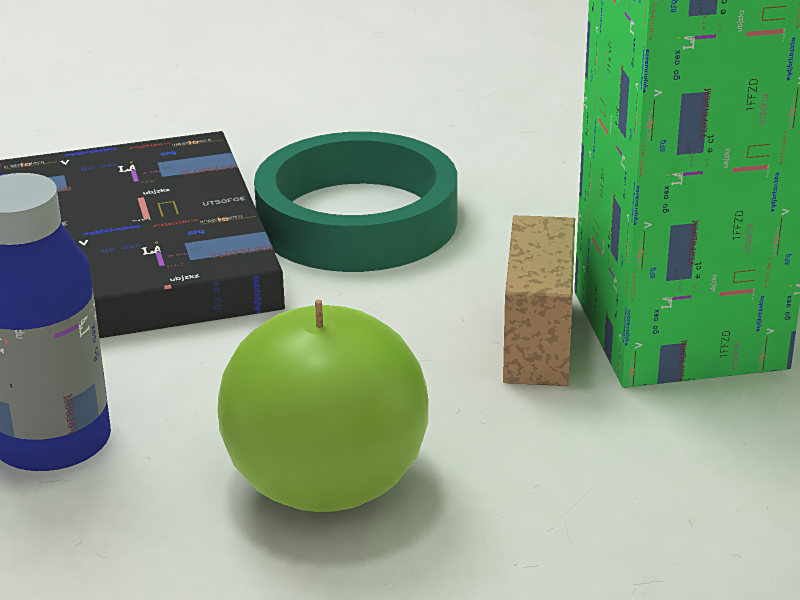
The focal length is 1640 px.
From the lens, the box at column 539, row 301 is about 65 cm away.
For the spot at column 39, row 106 versus the spot at column 663, row 261, closer to the camera is the spot at column 663, row 261.
In this image, the depth of the spot at column 88, row 355 is roughly 61 cm.
The scene depth at the spot at column 275, row 475 is 57 cm.
The distance between the lens and the spot at column 784, row 2 is 59 cm.
The segment joining the box at column 539, row 301 and the spot at column 275, row 475 has a length of 14 cm.
